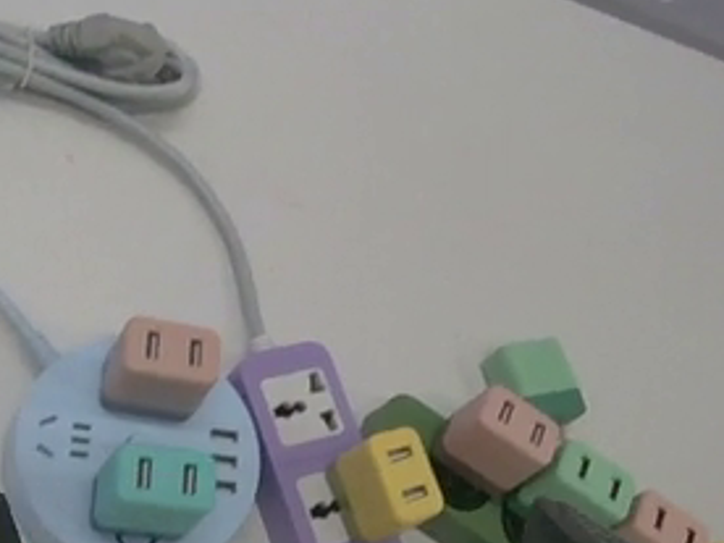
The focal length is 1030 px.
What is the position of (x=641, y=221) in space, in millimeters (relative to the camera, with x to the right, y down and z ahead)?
(178, -30, 679)

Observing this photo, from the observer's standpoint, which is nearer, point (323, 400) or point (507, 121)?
point (323, 400)

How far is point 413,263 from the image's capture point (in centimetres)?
58.2

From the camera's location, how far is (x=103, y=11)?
1.877ft

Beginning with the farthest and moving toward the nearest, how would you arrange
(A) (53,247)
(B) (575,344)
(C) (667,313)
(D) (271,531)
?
(C) (667,313)
(B) (575,344)
(A) (53,247)
(D) (271,531)

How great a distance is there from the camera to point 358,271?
564 mm

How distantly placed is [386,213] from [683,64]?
12.08 inches

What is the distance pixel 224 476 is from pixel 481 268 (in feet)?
0.73

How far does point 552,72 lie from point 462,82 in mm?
77

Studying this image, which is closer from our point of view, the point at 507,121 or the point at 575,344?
the point at 575,344

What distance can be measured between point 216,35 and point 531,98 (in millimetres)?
213

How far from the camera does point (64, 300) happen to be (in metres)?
0.48

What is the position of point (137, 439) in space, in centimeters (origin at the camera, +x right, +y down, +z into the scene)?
(-9.7, 7.3, 43.4)

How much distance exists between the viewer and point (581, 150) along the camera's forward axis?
2.250ft

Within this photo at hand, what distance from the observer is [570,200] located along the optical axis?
66.0 cm

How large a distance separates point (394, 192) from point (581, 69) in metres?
0.20

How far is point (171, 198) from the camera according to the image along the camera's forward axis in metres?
0.54

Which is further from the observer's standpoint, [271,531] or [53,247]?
[53,247]

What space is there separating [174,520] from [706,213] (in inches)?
17.96

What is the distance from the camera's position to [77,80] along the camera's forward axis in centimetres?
51.9

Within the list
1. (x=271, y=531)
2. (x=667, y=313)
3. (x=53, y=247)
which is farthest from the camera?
(x=667, y=313)

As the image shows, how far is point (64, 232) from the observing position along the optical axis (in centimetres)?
49.9

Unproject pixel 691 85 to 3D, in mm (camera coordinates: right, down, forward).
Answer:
(234, -130, 768)
